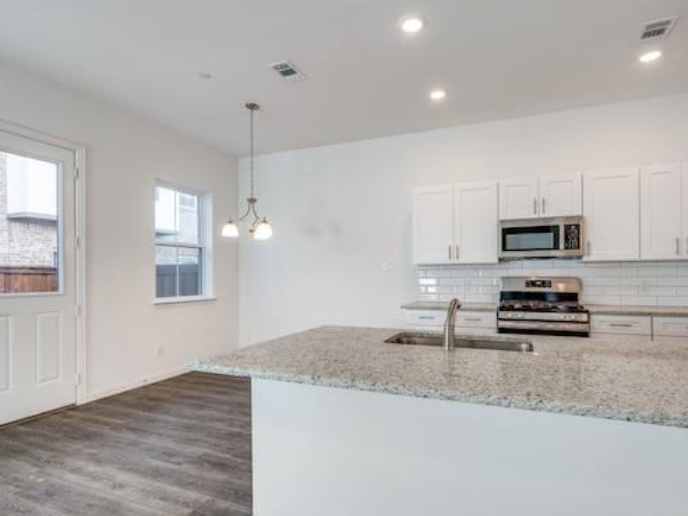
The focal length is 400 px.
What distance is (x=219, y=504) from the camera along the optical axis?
2.06m

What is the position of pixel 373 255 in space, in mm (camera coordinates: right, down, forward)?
(358, -20, 4721)

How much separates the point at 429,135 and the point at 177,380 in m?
3.93

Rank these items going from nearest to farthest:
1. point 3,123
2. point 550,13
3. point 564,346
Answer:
1. point 564,346
2. point 550,13
3. point 3,123

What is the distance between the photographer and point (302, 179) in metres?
5.17

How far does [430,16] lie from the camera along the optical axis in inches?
98.5

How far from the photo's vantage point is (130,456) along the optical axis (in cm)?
262

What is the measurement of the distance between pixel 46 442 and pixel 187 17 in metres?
3.03

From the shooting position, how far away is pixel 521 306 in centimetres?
353

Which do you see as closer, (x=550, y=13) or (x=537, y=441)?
(x=537, y=441)

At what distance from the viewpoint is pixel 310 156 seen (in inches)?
202

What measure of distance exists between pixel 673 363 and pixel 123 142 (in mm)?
4600

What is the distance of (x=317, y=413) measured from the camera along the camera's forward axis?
5.46ft

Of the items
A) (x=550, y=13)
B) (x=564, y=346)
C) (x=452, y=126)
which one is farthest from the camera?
(x=452, y=126)

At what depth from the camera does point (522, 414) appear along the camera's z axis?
1328 mm

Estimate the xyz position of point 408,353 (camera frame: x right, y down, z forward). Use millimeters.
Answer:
(276, 409, 1663)

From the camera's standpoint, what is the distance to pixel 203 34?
8.96 feet

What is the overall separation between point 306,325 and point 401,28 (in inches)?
140

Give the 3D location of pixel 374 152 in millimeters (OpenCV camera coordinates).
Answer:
(377, -1256, 4762)

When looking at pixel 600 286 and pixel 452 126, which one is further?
pixel 452 126

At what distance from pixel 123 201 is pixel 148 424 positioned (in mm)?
2185

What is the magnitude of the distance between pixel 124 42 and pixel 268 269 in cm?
305
